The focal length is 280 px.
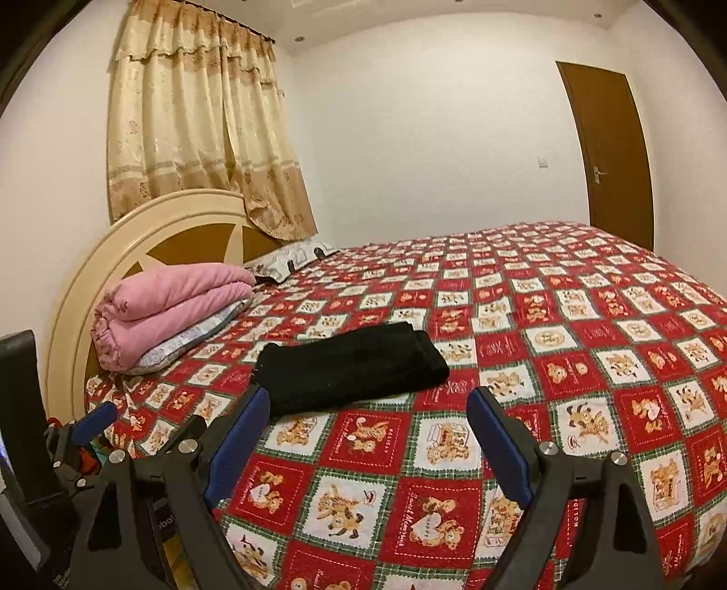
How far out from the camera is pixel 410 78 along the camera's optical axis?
1791mm

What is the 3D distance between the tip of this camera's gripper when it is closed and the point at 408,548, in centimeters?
18.4

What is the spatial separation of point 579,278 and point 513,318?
291 millimetres

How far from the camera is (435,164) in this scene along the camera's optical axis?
208.6cm

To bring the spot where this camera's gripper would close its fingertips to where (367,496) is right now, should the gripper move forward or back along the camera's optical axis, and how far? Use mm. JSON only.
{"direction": "forward", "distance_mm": 108}

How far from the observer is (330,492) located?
0.821ft

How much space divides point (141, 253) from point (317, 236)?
1541mm

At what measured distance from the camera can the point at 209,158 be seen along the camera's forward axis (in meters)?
1.167

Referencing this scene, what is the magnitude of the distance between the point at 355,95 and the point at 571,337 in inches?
102.62

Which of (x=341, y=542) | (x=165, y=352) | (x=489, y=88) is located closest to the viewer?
(x=341, y=542)

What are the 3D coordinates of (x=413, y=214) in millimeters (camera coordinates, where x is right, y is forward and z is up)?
(409, 2310, 854)

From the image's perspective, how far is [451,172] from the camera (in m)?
2.079

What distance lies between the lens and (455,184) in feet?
6.931

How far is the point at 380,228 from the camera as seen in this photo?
2.433m

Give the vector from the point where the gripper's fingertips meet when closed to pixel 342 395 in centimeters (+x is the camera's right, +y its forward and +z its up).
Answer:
(-3.4, 23.2, -7.3)

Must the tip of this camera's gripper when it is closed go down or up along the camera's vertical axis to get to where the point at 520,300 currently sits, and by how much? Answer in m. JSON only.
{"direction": "up", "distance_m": 0.064}

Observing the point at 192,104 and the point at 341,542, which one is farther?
the point at 192,104

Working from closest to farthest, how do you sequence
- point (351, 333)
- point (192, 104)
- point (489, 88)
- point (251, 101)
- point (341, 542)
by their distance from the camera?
point (341, 542) < point (351, 333) < point (192, 104) < point (251, 101) < point (489, 88)

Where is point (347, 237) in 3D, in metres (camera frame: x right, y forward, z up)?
(-0.181, 2.546, 0.704)

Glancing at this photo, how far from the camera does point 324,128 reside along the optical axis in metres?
2.162

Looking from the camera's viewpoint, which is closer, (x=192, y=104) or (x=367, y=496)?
(x=367, y=496)

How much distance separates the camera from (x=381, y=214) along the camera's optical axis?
2.381 metres

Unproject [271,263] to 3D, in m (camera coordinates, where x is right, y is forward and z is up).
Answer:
(-0.427, 1.185, 0.219)

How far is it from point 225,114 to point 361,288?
55.83 inches

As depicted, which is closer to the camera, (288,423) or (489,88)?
(288,423)

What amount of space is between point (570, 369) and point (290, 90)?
2.816 meters

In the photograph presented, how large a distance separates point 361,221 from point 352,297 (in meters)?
1.855
